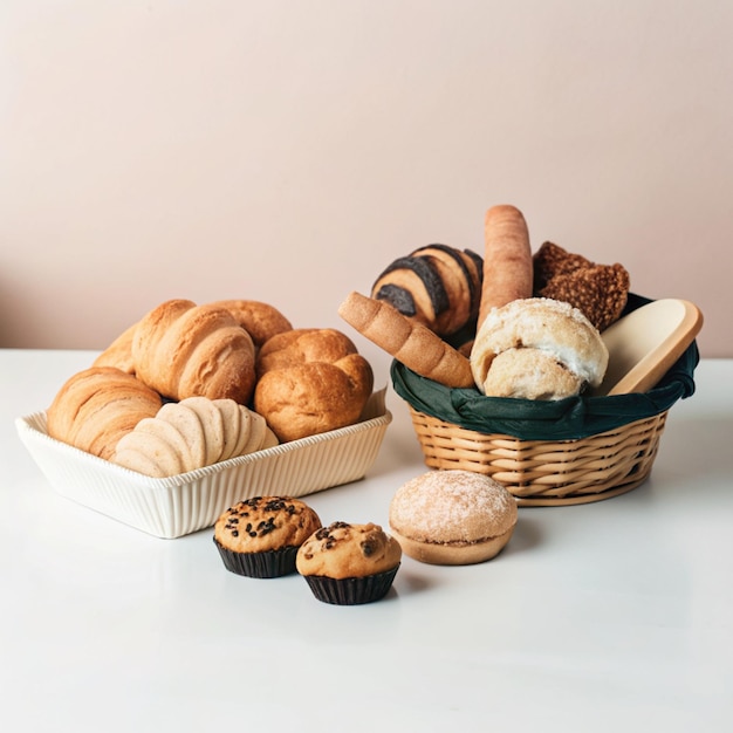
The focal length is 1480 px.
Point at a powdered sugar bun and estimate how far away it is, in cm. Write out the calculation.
Location: (543, 338)
Opposite edges: (472, 348), (607, 350)
Size in the image = sqrt((607 - 472)**2 + (350 - 348)**2) = 135 px
Actual size ~ 9.7 cm
Depth = focal length * actual size / size in the image = 1480 * 9.7 / 135 = 106.3 cm
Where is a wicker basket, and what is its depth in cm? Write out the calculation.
Location: (546, 434)
Opposite edges: (417, 434), (660, 434)
Size in the image = 660 - 417 = 243 px
Actual size ~ 18.0 cm
Depth = focal length * actual size / size in the image = 1480 * 18.0 / 243 = 109.6 cm
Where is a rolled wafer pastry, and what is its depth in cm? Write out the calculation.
Location: (406, 341)
Opposite edges: (344, 300), (473, 383)
Size in the image = sqrt((473 - 344)**2 + (383 - 300)**2) = 153 px
Actual size ~ 11.3 cm
Depth = focal length * actual size / size in the image = 1480 * 11.3 / 153 = 109.3 cm
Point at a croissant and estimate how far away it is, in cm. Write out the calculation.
Location: (192, 437)
Opposite edges: (115, 452), (266, 423)
Size in the image = sqrt((266 - 115)**2 + (452 - 423)**2) = 154 px
Actual size ~ 11.0 cm
Depth = focal length * actual size / size in the image = 1480 * 11.0 / 154 = 105.7 cm
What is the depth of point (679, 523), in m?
1.076
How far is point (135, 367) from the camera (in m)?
1.188
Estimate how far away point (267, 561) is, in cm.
98.0
